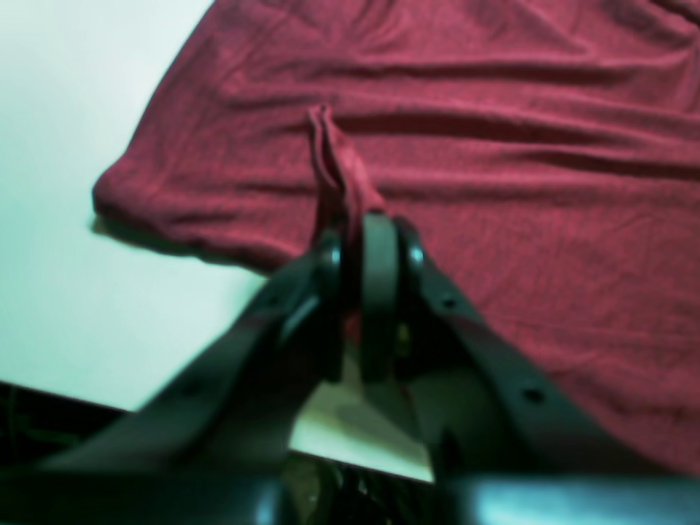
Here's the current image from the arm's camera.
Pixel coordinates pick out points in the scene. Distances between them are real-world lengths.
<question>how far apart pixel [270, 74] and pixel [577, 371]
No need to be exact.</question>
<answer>227 mm</answer>
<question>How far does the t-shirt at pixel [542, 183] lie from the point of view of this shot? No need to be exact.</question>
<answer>230 mm</answer>
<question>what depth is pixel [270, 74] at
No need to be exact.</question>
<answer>207 mm</answer>
